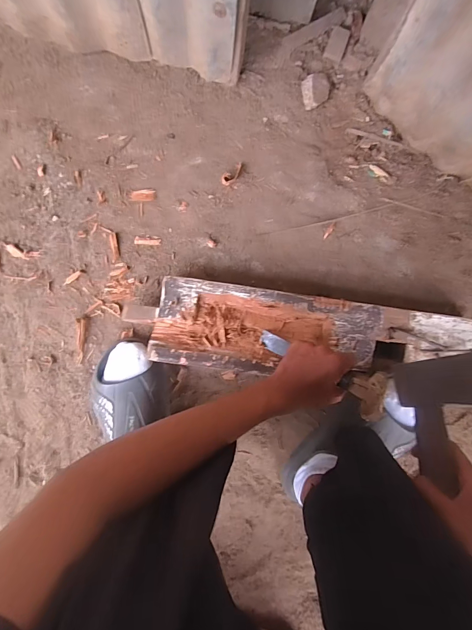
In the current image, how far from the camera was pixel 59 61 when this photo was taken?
543 millimetres

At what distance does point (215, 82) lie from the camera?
0.568m

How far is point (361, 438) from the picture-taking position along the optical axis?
1.356 ft

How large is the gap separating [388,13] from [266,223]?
1.195 feet

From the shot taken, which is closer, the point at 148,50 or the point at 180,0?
the point at 180,0

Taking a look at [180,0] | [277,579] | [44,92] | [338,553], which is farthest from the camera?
[277,579]

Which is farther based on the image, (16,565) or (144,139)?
(144,139)

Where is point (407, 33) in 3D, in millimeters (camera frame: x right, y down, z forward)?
(238, -391, 455)

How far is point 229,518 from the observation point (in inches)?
23.05

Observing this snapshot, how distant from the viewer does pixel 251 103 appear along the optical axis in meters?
0.576

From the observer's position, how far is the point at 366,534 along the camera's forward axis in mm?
364

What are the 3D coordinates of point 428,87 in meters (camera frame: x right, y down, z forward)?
(0.291, -0.344, 0.496)

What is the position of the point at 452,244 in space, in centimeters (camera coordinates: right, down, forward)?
(39.8, -13.1, 60.7)

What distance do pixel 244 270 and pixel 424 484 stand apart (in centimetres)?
39.0

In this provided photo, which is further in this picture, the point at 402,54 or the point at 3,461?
the point at 3,461

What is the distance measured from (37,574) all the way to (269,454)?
43.7 cm

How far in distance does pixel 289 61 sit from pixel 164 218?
13.85 inches

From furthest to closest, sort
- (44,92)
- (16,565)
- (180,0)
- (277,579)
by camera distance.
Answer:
(277,579)
(44,92)
(180,0)
(16,565)

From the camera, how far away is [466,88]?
0.458 metres

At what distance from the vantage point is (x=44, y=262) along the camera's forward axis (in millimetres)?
565

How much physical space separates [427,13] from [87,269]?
0.601 metres

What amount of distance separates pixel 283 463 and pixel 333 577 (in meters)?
0.231

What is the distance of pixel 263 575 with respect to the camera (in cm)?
59.7
